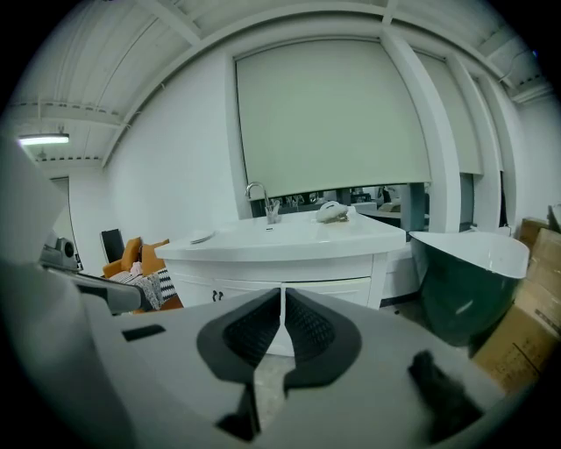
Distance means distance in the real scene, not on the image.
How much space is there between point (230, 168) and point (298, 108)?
29.35 inches

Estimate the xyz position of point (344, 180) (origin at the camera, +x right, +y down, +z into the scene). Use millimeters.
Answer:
(465, -331, 922)

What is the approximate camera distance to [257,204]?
3.995 feet

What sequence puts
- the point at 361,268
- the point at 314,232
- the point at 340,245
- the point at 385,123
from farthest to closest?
the point at 385,123, the point at 314,232, the point at 361,268, the point at 340,245

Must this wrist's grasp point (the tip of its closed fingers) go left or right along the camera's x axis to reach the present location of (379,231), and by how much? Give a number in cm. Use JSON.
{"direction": "right", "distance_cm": 28.3}

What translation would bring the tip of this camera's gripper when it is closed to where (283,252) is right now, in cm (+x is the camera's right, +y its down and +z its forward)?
(1.0, 2.5, 25.3)

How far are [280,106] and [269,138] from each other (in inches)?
12.35

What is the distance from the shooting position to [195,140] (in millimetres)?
916

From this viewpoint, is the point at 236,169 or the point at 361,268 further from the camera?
the point at 236,169

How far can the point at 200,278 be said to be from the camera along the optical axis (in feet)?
1.689

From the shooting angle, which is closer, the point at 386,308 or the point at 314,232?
the point at 314,232

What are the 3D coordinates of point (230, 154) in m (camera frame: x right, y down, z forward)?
(-0.390, -0.525, 0.901)

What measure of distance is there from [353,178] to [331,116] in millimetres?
529

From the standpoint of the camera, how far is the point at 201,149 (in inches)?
36.17

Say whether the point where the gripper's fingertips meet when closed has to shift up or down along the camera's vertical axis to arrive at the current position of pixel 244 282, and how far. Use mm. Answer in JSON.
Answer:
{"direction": "down", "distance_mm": 167}

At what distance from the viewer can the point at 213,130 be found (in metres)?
0.867

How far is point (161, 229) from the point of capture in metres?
1.208

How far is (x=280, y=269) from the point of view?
0.415 m

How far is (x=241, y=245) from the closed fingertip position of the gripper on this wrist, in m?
0.309

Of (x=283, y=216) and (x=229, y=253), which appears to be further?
(x=283, y=216)

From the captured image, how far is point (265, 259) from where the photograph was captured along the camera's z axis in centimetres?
37.7

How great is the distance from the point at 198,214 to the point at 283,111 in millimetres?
1126

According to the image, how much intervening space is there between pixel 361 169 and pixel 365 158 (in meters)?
0.095

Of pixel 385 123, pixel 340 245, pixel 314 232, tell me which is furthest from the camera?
pixel 385 123

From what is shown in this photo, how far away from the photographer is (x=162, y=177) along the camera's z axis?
1076 mm

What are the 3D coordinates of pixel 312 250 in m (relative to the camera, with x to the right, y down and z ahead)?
(0.079, 0.070, 0.342)

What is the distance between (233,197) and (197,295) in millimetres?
675
